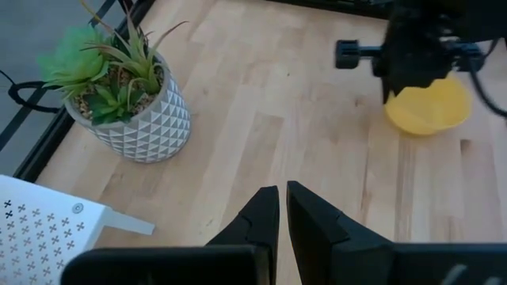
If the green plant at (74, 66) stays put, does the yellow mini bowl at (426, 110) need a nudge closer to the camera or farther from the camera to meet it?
closer

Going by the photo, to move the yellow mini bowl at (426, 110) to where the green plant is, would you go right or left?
left

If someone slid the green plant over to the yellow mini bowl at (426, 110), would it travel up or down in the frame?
down

